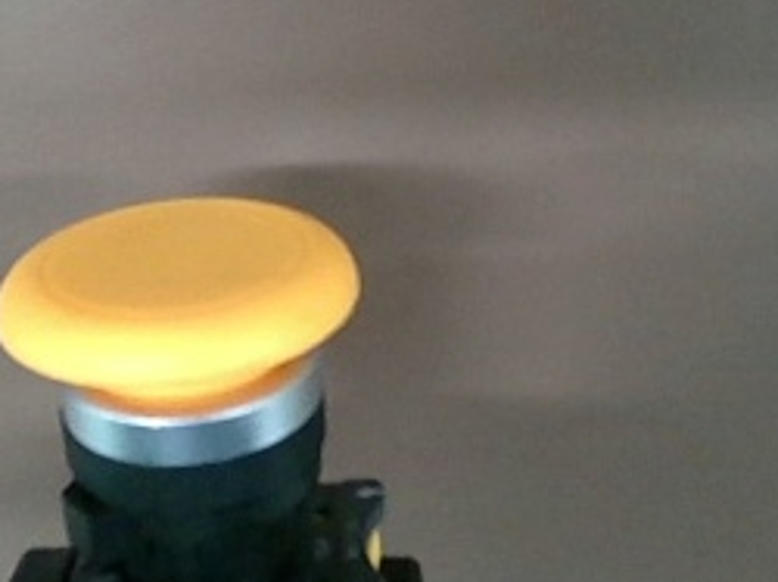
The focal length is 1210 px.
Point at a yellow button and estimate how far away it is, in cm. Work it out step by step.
Position in the image: (169, 306)
Edges: (2, 344), (354, 266)
Size in the image = sqrt((354 - 2)^2 + (344 - 266)^2) = 361 px
Physical size ≈ 3.8 cm
Depth = focal length * physical size / size in the image = 1210 * 3.8 / 361 = 12.7 cm
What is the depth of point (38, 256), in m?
0.134
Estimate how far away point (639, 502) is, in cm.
19.6
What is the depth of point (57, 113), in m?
0.179
